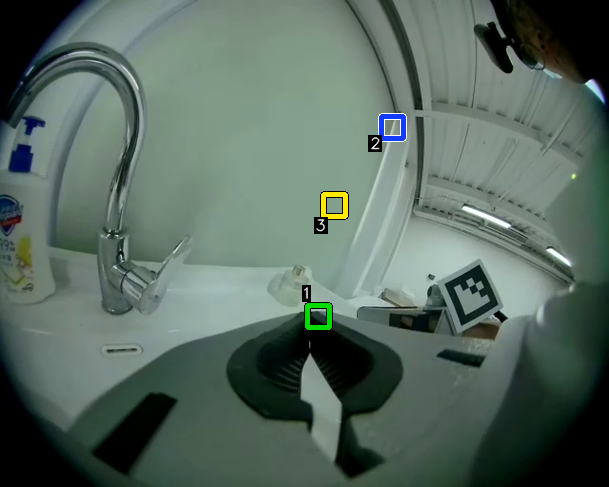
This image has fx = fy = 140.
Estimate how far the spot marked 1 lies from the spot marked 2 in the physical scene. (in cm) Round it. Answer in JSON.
{"estimate_cm": 188}
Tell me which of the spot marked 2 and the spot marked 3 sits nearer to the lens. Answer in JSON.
{"estimate": "spot marked 3"}
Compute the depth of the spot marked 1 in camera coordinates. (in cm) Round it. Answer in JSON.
{"estimate_cm": 9}
